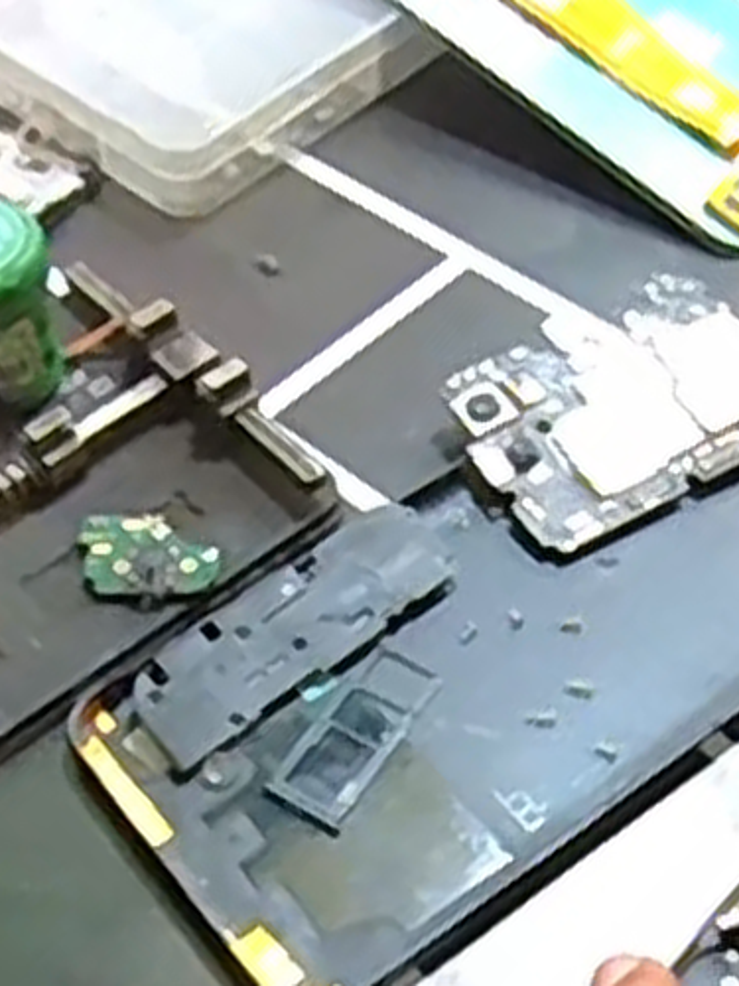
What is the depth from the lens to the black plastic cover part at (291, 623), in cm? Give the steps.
Edge pixels: (146, 731), (431, 527)
Physical size across the view ≈ 6.6 cm
Size in the image = sqrt((431 - 146)^2 + (731 - 527)^2) = 350 px
Focal length ≈ 1570 px
Depth = focal length * physical size / size in the image = 1570 * 6.6 / 350 = 29.6 cm
